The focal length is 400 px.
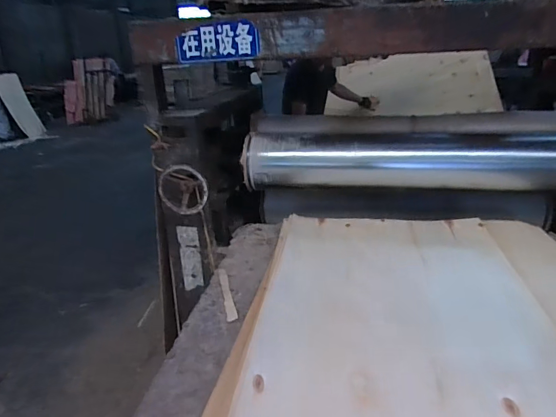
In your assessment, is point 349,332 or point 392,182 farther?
point 392,182

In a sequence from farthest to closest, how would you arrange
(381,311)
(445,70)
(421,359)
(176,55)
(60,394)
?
(445,70) → (60,394) → (176,55) → (381,311) → (421,359)

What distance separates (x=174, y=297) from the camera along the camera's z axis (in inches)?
59.79

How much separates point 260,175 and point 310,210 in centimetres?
37.3

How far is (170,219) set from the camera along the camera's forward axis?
4.342ft

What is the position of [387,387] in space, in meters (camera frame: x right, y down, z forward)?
(0.199, 0.325, 0.721)

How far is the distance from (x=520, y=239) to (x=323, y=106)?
1512 millimetres

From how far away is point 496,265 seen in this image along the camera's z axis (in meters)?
1.026

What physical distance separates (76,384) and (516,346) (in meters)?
1.826

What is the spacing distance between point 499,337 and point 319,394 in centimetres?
38.1

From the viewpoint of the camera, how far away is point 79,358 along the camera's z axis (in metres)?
1.947

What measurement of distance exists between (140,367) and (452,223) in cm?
155.2

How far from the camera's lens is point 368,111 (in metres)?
2.539

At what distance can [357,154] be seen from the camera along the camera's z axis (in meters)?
1.322

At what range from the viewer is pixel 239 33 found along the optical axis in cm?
106.3

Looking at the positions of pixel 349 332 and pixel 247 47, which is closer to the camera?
pixel 349 332

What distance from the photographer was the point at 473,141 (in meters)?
1.315

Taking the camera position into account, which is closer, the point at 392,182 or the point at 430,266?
the point at 430,266

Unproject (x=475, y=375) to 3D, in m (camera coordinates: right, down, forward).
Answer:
(0.356, 0.301, 0.717)

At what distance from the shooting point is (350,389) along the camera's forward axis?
72.1cm

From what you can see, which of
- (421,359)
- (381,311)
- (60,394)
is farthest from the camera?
(60,394)

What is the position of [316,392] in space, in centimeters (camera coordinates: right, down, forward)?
(7.0, 33.1, 71.3)

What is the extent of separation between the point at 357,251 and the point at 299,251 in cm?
17.6
